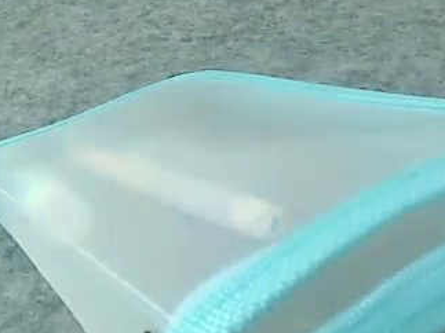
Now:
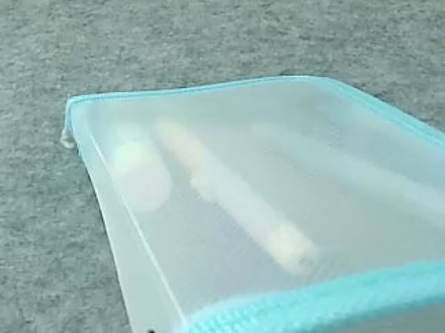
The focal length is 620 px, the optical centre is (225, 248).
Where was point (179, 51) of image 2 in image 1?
[65, 75]
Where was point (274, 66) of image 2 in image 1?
[160, 73]
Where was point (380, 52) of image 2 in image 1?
[261, 41]
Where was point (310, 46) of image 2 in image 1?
[193, 46]
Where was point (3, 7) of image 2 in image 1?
out of view
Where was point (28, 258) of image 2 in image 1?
out of view
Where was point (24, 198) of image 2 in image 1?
out of view
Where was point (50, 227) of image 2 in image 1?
out of view
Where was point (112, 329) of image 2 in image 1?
out of view
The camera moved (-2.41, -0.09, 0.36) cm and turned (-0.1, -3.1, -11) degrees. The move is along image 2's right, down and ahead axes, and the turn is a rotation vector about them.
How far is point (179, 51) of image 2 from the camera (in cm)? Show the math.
Match in image 1: (65, 75)
Lens distortion: small
Corrected for the turn = (65, 75) rotated by (0.1, 3.1, 11) degrees = (136, 52)
Shift in x = 136 − 179 = -43 px
Pixels from centre = 136 − 225 = -89 px
Depth = (focal length × move right − pixels from centre × move ahead) / shift = (620 × (-2.41) − (-89) × 0.36) / (-43) = (-1494.2 − (-32.04)) / (-43) = -1462.16 / (-43) = 34.0 cm
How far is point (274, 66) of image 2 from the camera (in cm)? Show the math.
Match in image 1: (160, 73)
Lens distortion: small
Corrected for the turn = (160, 73) rotated by (0.1, 3.1, 11) degrees = (228, 66)
Shift in x = 228 − 274 = -46 px
Pixels from centre = 228 − 225 = 3 px
Depth = (focal length × move right − pixels from centre × move ahead) / shift = (620 × (-2.41) − 3 × 0.36) / (-46) = (-1494.2 − 1.08) / (-46) = -1495.28 / (-46) = 32.5 cm
